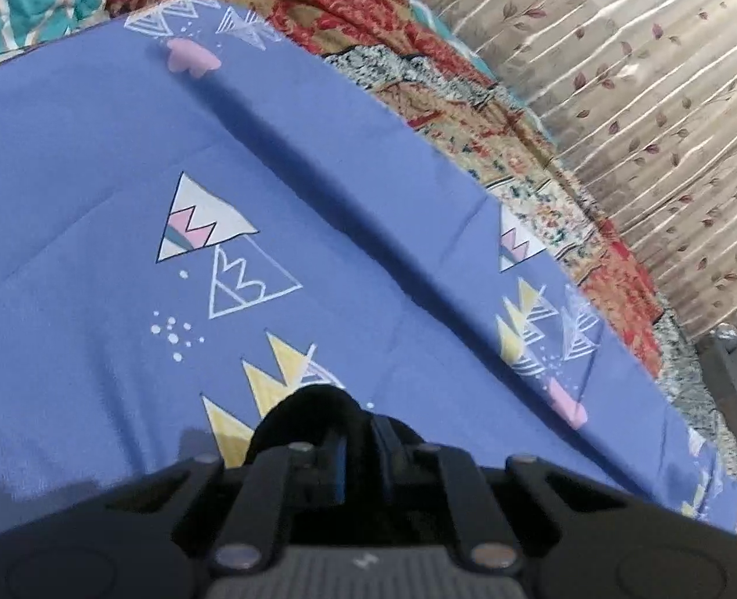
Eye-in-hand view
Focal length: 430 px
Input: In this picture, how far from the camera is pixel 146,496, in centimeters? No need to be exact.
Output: 7 centimeters.
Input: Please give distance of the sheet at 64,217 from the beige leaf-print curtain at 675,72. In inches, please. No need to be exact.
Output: 54 inches.
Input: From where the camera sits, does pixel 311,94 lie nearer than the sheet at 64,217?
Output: No.
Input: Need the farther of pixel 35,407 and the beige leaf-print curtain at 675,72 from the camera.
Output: The beige leaf-print curtain at 675,72.
